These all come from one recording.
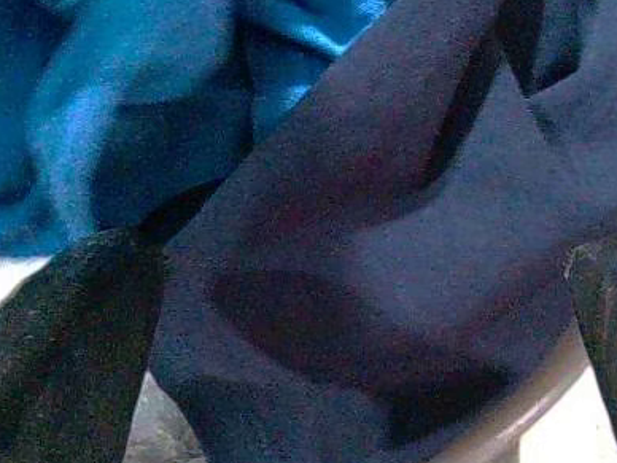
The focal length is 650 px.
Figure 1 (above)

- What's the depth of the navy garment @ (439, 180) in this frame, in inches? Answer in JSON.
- {"estimate_in": 5.6}
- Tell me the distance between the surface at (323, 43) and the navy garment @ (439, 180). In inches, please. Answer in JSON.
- {"estimate_in": 1.7}
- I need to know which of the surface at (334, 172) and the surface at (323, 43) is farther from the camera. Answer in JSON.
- {"estimate": "surface at (323, 43)"}
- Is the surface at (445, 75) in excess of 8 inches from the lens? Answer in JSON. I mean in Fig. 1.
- {"estimate": false}
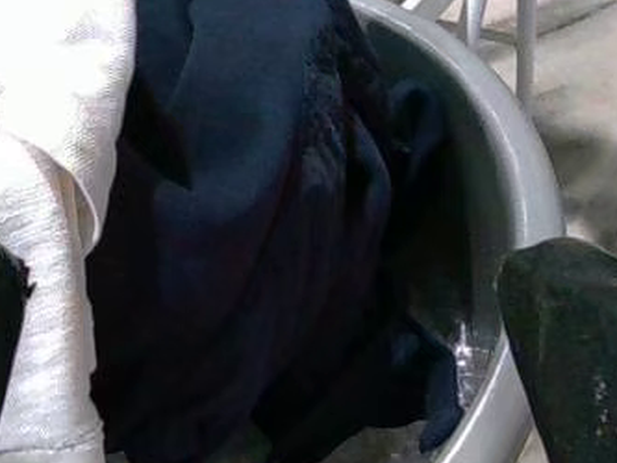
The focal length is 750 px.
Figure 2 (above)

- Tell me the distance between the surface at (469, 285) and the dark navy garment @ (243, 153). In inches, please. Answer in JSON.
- {"estimate_in": 5.1}
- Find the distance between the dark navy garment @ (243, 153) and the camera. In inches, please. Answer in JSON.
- {"estimate_in": 7.2}
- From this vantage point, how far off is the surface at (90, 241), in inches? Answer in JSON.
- {"estimate_in": 5.5}
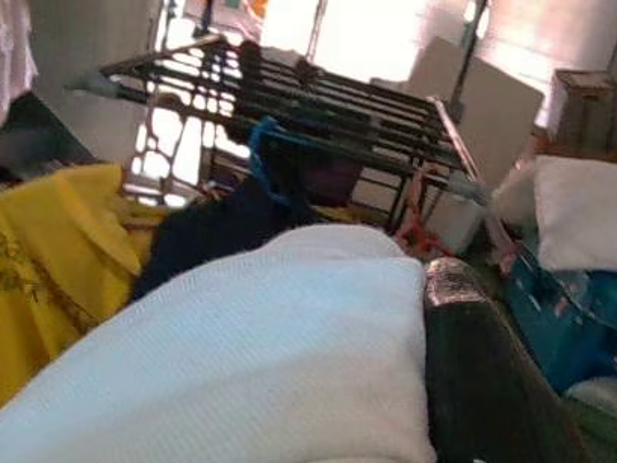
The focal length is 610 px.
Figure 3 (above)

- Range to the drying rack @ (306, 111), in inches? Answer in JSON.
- {"estimate_in": 35.7}
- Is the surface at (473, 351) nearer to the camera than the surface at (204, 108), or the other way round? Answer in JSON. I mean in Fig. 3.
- {"estimate": "surface at (473, 351)"}
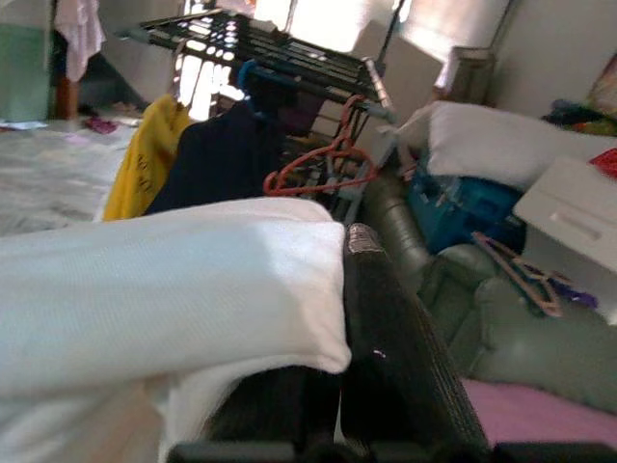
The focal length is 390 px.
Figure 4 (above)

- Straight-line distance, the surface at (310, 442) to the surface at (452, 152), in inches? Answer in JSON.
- {"estimate_in": 42.0}
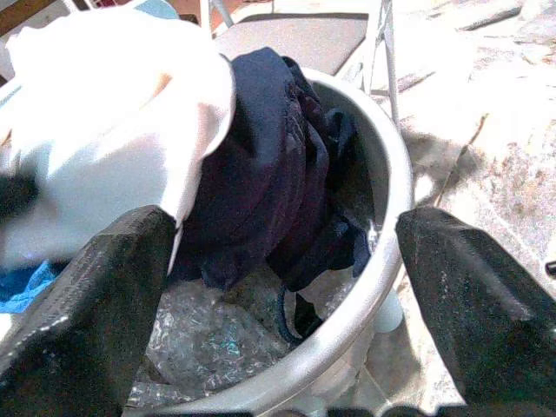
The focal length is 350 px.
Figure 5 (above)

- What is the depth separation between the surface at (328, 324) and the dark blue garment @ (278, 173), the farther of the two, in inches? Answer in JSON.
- {"estimate_in": 1.2}
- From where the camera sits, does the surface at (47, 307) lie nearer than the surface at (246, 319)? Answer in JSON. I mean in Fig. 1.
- {"estimate": true}
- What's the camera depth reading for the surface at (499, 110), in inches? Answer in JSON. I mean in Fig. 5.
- {"estimate_in": 37.4}
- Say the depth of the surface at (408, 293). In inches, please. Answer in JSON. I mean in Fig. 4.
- {"estimate_in": 2.8}
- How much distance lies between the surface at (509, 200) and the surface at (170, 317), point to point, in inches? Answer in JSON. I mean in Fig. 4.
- {"estimate_in": 42.2}
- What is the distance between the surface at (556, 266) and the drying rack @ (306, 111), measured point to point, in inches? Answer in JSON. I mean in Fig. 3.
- {"estimate_in": 20.6}
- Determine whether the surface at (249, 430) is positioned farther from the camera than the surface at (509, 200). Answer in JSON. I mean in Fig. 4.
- {"estimate": false}
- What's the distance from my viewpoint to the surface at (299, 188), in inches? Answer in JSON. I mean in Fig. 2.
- {"estimate_in": 7.6}
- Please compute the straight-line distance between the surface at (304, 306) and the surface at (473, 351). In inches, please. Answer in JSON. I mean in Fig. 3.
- {"estimate_in": 0.7}
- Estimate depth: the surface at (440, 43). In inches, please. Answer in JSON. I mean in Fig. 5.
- {"estimate_in": 46.0}
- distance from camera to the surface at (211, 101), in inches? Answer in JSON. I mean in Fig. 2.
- {"estimate_in": 7.5}
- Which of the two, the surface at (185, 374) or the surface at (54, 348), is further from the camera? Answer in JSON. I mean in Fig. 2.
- {"estimate": "surface at (185, 374)"}
